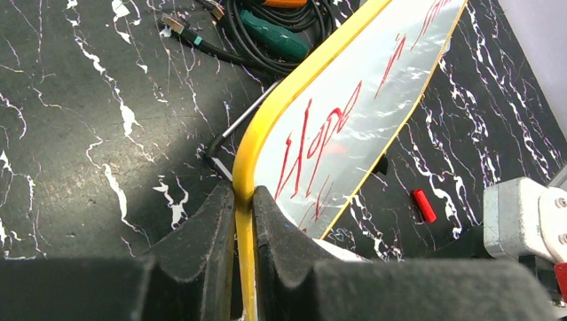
- I need to know: is the spot at pixel [443, 153] nearer the camera than the spot at pixel [46, 294] is? (Y/N)
- N
- How long would a straight line from the spot at pixel [520, 7] to the spot at pixel [535, 66] be? A rough figure will do. Write numbers in words.
- one hundred fourteen millimetres
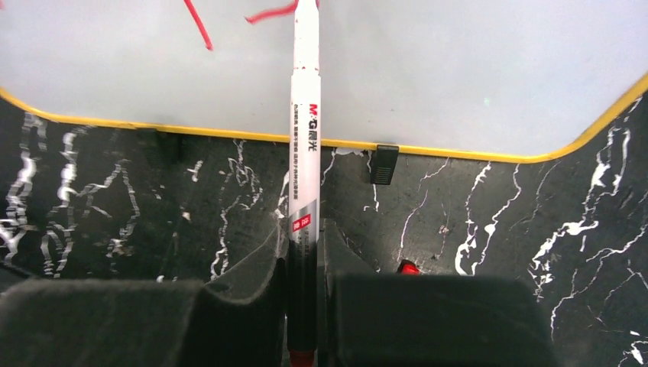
- I need to know: is the spot at pixel [513, 157] nearer the camera than the spot at pixel [503, 69] is? (Y/N)
- N
- How long would a straight line from the spot at pixel [200, 117] to the spot at pixel [513, 157] be? A rough figure will do. Write numbers in words.
- one hundred ninety-one millimetres
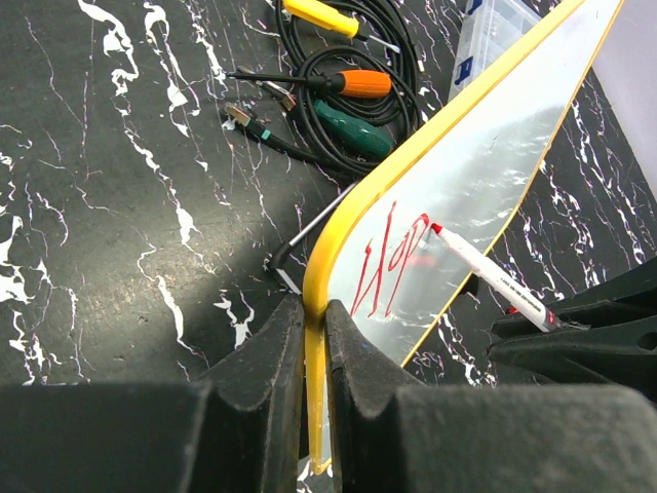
- I need to know: is the spot at pixel [650, 391] nearer the camera than the spot at pixel [3, 151] is? (Y/N)
- Y
- How long would a straight line from the spot at pixel [65, 177] to the spot at pixel [650, 391] be? A rough figure will do. Write numbers in words.
- three hundred seventy-four millimetres
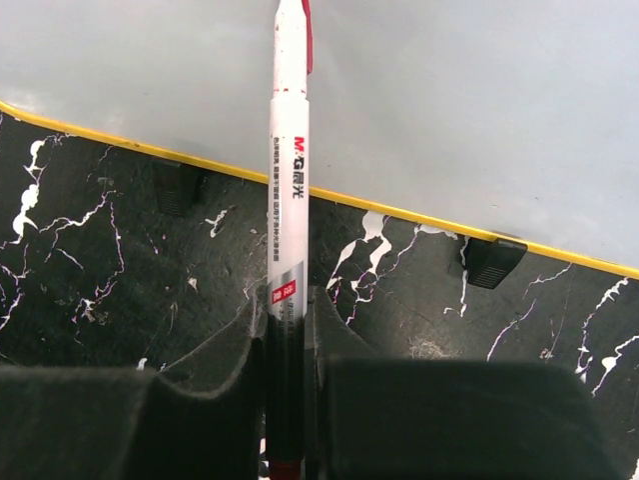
- I need to know: is the spot at pixel [130, 184] nearer the camera than the spot at pixel [420, 21] is? (Y/N)
- N
- How long would a straight line from the spot at pixel [154, 240] to the spot at pixel [165, 231] be? A rough figure will do. Write numbers in words.
- eight millimetres
